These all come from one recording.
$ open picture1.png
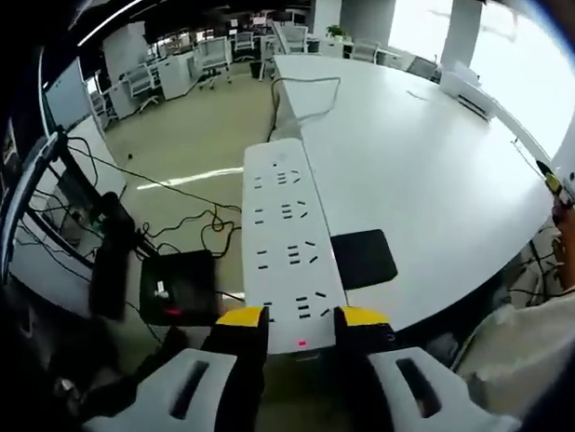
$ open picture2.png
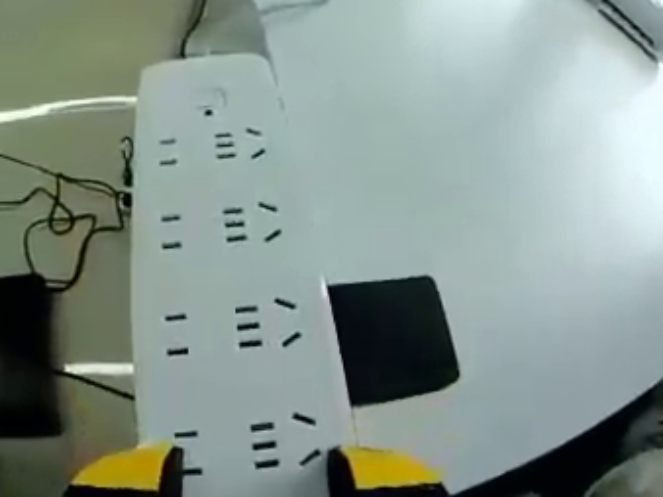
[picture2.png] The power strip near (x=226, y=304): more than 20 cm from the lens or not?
nope
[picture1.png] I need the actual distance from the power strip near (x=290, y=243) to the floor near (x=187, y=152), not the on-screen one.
Roughly 171.4 cm in a straight line.
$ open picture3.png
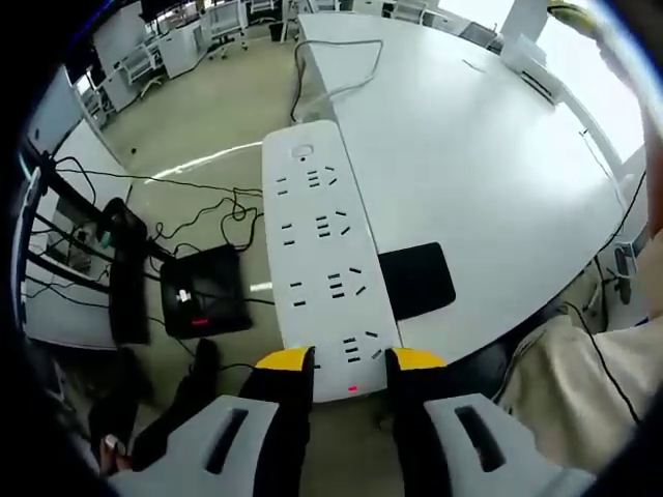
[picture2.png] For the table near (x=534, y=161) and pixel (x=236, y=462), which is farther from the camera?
The table near (x=534, y=161) is further.
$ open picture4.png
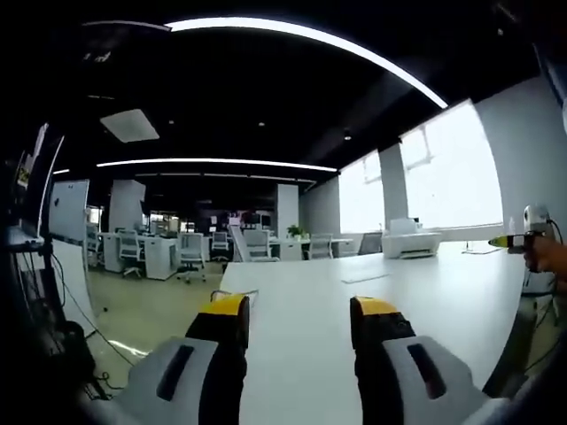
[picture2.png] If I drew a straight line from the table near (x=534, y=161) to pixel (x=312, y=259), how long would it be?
Straight line: 20.3 cm.
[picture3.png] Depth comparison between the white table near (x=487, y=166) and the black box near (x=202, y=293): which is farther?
The black box is the more distant one.
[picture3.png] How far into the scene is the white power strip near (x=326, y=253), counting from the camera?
It's 14.4 cm away.
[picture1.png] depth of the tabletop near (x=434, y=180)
Looks like 22.3 cm.
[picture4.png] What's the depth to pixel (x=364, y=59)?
I'd estimate 149.1 cm.
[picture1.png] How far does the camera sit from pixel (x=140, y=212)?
Roughly 112.5 cm.
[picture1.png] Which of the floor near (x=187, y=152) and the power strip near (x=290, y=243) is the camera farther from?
The more distant is the floor.
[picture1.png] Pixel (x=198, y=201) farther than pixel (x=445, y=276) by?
Pixel (x=198, y=201) is 102.9 cm farther back.
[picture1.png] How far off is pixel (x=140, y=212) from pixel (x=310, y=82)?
Somewhere around 136.5 cm.
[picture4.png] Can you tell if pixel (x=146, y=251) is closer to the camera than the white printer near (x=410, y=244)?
nope
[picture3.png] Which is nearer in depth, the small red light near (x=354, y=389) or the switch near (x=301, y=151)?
the small red light
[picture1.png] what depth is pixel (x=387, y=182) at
Around 21.5 cm.
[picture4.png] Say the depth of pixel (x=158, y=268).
It's roughly 254.6 cm from the lens.
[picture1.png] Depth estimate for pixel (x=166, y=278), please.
I'd say 80.4 cm.
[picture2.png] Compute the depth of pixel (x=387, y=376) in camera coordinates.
Its depth is about 15.9 cm.
